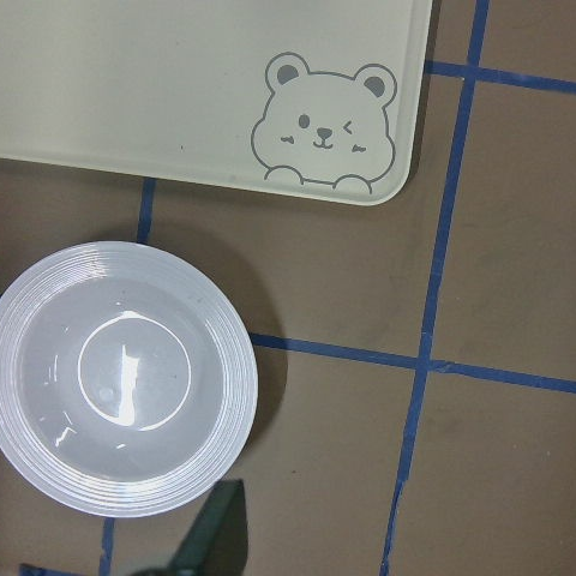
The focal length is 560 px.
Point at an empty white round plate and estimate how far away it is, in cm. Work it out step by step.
Pixel: (115, 378)
Opposite edges: (121, 241), (121, 517)
Size in pixels = 517 - 241 = 276 px
Actual size ≈ 22.7 cm
Distance = focal length · actual size / size in pixels = 560 · 22.7 / 276 = 46.1 cm
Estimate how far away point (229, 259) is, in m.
0.458
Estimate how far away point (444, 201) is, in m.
0.452
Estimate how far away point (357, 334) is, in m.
0.464
